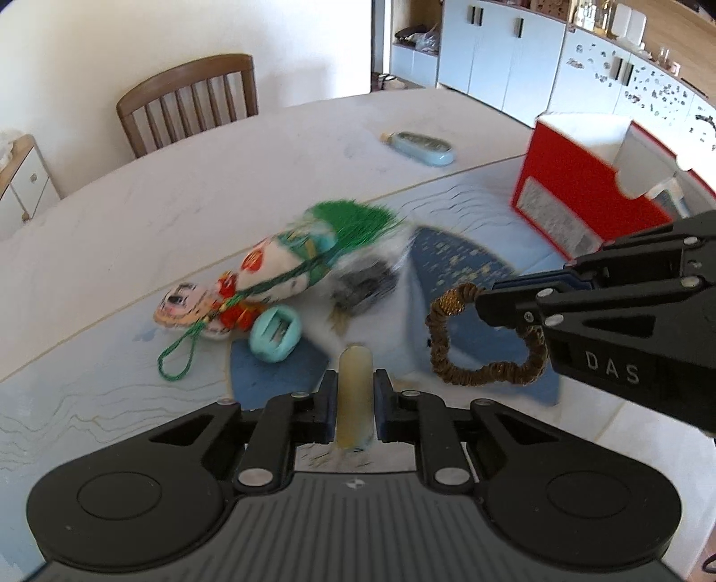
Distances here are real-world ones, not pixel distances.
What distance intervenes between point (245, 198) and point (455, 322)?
24.8 cm

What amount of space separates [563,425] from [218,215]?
360 mm

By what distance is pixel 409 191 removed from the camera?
13.33 inches

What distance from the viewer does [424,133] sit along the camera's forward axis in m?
0.428

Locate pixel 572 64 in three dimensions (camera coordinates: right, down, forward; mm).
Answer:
(1246, -1341, 1258)

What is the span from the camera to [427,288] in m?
0.261

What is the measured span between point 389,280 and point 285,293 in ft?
0.239

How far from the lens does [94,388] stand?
202 millimetres

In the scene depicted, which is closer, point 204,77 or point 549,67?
point 204,77

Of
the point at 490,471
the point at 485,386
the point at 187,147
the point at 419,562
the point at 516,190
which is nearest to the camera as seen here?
the point at 419,562

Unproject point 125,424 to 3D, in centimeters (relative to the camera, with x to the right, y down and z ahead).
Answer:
(-16.7, 9.1, 18.8)

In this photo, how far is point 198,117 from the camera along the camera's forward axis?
90.3 centimetres

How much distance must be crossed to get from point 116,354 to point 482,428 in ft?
0.883

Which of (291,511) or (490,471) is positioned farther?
(490,471)

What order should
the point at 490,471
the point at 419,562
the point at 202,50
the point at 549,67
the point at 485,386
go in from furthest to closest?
1. the point at 549,67
2. the point at 202,50
3. the point at 485,386
4. the point at 490,471
5. the point at 419,562

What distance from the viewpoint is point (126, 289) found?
0.858ft

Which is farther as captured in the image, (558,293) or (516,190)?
(516,190)

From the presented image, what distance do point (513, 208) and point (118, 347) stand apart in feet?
1.331

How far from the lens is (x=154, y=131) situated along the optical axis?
82.8 cm

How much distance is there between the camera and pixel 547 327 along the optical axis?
96mm

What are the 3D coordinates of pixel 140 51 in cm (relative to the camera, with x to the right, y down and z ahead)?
(-66.3, -76.4, 65.7)

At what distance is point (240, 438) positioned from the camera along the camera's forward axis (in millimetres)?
87

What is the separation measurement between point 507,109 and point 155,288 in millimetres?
2390
